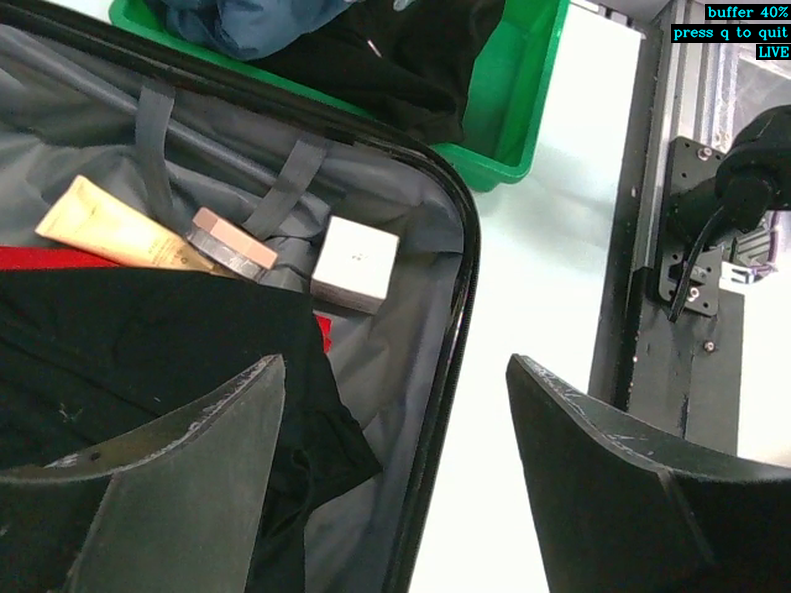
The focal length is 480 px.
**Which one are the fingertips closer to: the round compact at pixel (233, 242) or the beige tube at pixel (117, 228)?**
the round compact

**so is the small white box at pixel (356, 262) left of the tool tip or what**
yes

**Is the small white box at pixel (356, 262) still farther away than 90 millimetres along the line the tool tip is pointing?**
yes

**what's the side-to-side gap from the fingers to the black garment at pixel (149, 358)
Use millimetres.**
left: 163 millimetres

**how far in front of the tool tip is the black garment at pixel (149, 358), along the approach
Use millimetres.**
approx. 91 millimetres

